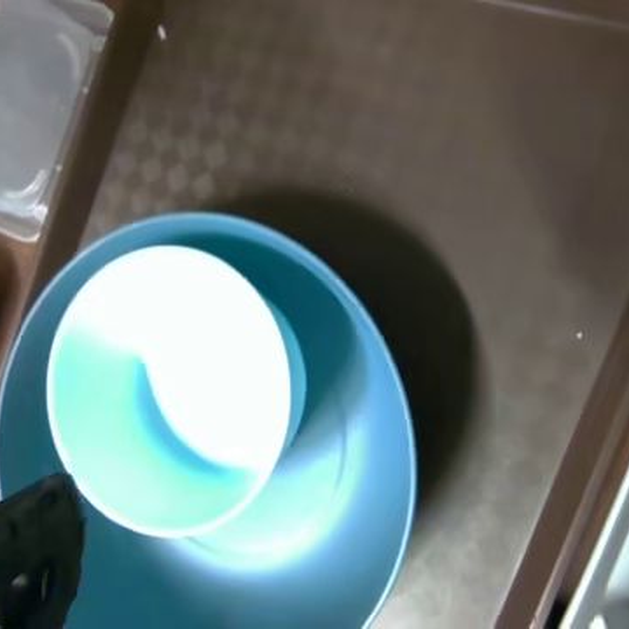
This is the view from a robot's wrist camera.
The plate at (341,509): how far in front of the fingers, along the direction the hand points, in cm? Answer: 12.5 cm ahead.
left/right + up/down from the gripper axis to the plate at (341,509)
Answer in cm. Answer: The gripper should go 0.5 cm left and 11.7 cm down.
